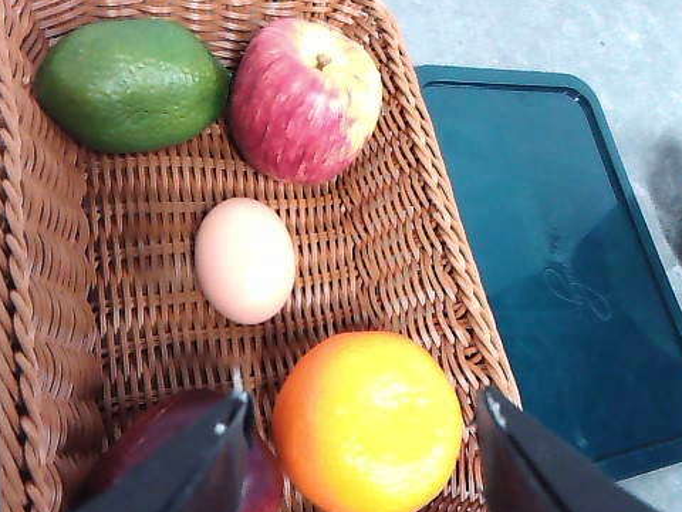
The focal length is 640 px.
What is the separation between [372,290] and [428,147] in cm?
7.8

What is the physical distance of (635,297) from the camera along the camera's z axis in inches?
16.23

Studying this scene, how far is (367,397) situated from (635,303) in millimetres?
243

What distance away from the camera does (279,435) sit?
0.26 metres

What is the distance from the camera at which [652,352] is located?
1.310 ft

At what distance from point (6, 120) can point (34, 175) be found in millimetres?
22

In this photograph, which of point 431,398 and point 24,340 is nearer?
point 24,340

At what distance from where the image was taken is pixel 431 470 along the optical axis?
249 mm

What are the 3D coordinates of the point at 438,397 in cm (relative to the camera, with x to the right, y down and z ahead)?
(3.9, 5.7, 25.9)

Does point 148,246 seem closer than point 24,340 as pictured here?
No

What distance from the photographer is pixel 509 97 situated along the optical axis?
443mm

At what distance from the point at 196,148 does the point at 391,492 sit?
0.632 ft

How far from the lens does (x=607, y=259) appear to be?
417 mm

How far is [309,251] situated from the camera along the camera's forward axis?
336 millimetres

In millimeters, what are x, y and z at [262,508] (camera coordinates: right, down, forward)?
(-27, 88, 229)

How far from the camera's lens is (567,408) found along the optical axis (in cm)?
36.1

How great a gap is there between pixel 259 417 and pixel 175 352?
1.86 inches

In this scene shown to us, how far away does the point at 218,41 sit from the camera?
0.34 m

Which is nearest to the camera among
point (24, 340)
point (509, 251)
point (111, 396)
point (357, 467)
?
point (24, 340)

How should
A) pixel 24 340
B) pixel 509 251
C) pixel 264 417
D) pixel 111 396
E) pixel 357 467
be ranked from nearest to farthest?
1. pixel 24 340
2. pixel 357 467
3. pixel 111 396
4. pixel 264 417
5. pixel 509 251

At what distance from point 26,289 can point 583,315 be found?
1.003 feet

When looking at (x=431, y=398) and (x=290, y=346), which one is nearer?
(x=431, y=398)

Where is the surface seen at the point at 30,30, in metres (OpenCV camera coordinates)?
(-0.132, -0.096, 0.284)
